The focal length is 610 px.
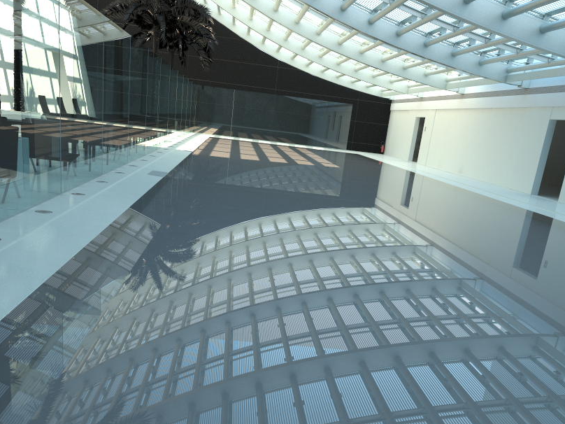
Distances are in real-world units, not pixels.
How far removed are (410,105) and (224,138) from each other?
34.7 ft

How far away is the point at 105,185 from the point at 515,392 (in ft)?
27.0

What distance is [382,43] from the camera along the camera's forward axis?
75.6 feet

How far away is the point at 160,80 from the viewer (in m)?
19.9

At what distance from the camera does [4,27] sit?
260 inches

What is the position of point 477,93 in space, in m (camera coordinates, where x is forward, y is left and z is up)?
(25.91, -7.77, 4.57)

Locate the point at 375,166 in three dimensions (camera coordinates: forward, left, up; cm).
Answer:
(2663, -391, 184)

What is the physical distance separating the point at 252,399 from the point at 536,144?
1922cm

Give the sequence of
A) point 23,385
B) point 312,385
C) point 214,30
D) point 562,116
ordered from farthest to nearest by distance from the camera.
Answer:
point 214,30, point 562,116, point 312,385, point 23,385

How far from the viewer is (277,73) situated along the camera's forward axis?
39.3 meters

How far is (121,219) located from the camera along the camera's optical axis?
7743 millimetres

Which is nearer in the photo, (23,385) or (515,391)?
(23,385)

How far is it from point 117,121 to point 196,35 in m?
22.5

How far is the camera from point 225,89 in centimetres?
3789

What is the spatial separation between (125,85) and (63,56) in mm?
4989

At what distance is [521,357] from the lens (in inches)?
166

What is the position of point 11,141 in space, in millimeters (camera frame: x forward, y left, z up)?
(6840, 2909, 731)

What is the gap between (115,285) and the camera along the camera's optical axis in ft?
15.9

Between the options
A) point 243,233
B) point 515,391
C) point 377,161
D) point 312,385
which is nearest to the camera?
point 312,385

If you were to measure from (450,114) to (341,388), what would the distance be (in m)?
27.1

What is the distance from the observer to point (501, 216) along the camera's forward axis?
13166 millimetres

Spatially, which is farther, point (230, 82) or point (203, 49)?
point (230, 82)

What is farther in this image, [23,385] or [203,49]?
[203,49]
